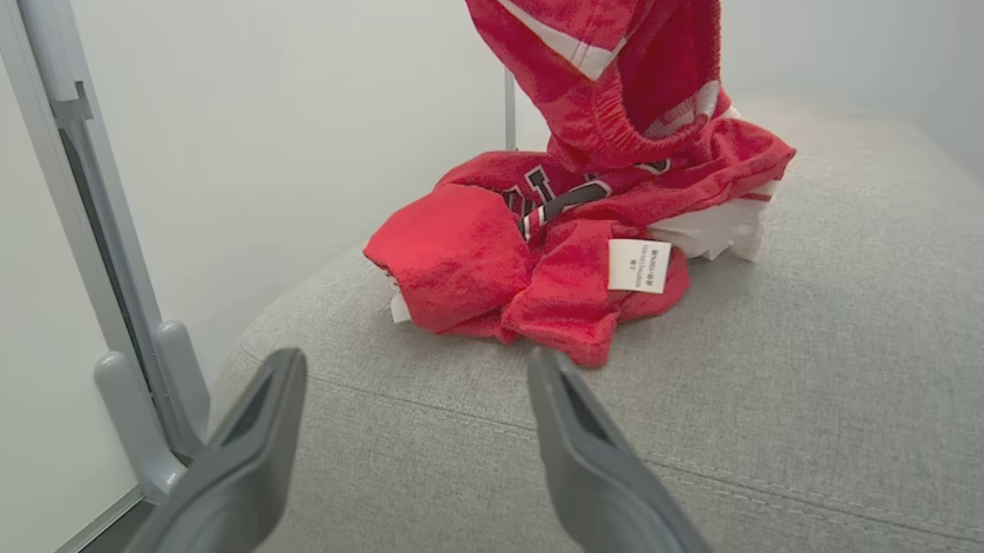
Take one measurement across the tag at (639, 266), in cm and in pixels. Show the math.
Physical size ≈ 2.8 cm
Endpoints: (608, 264), (667, 268)
Size in the image = √((667 − 608)² + (268 − 264)²) = 59 px
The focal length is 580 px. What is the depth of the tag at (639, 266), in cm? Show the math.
Distance from the camera = focal length × physical size / size in the image = 580 × 2.8 / 59 = 27.5 cm
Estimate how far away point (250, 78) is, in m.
0.706
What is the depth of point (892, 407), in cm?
24.6
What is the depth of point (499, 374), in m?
0.309
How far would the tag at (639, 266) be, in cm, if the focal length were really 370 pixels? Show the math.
Distance from the camera = focal length × physical size / size in the image = 370 × 2.8 / 59 = 17.6 cm
